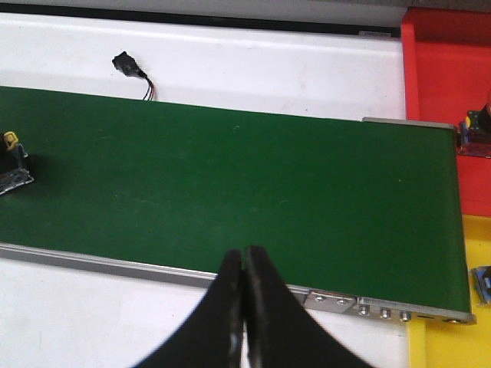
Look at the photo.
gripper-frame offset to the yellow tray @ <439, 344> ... Right 15.7 centimeters, down 16.9 centimeters, forward 14.7 centimeters
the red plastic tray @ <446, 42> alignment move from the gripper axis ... Right 23.3 centimeters, up 6.0 centimeters
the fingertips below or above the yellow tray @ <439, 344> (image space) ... Above
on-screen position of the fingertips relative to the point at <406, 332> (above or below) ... Above
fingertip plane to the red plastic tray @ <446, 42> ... 37.8 centimeters
